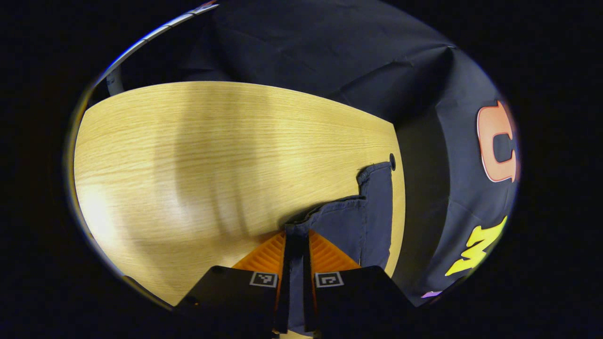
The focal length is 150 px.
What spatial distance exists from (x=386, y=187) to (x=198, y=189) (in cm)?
37.0

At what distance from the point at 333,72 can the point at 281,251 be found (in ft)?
2.040

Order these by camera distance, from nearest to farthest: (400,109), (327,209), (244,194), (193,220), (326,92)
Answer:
(193,220), (244,194), (327,209), (400,109), (326,92)

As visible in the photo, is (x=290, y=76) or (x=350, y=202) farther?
(x=290, y=76)

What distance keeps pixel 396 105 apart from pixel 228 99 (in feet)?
1.855

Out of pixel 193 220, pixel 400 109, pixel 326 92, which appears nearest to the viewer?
pixel 193 220

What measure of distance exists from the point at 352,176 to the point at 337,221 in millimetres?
95

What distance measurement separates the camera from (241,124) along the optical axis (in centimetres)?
14.4

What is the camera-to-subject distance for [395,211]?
0.397 meters

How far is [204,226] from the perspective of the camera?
110 mm

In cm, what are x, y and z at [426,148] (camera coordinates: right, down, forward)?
(41.4, -8.6, 36.3)

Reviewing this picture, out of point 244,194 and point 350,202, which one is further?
point 350,202

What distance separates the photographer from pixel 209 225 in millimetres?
113

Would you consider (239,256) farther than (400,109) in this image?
No

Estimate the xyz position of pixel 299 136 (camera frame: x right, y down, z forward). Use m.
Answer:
(-0.002, -0.052, 0.189)

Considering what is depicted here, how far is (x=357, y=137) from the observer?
0.912ft

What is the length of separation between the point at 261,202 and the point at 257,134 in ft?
0.269

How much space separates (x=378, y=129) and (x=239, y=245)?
416 mm

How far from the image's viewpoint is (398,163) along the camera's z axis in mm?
435

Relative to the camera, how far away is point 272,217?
15.5 centimetres

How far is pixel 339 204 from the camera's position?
0.205 meters

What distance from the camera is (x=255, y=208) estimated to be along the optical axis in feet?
0.472

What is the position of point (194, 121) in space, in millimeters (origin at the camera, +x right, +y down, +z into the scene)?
(-103, -55, 112)
